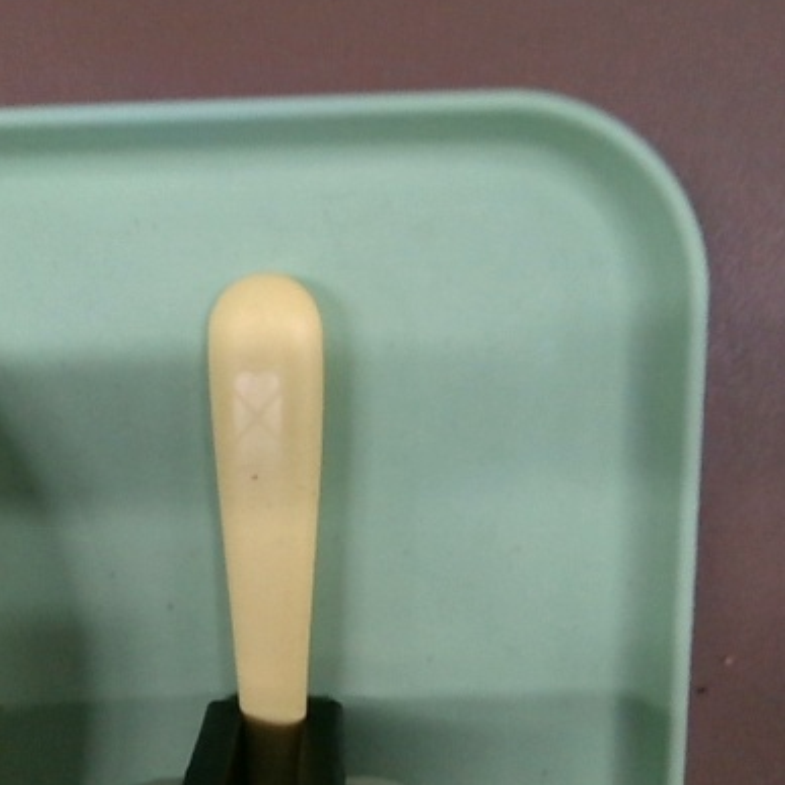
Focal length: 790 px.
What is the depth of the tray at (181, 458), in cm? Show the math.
True span ≈ 12.8 cm
Opposite edges: (172, 772), (193, 103)
Apparent span = √((193 - 172)² + (772 - 103)²) = 669 px
Depth = focal length × true span / apparent span = 790 × 12.8 / 669 = 15.1 cm
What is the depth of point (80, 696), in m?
0.157
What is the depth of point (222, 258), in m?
0.146
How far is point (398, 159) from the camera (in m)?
0.142
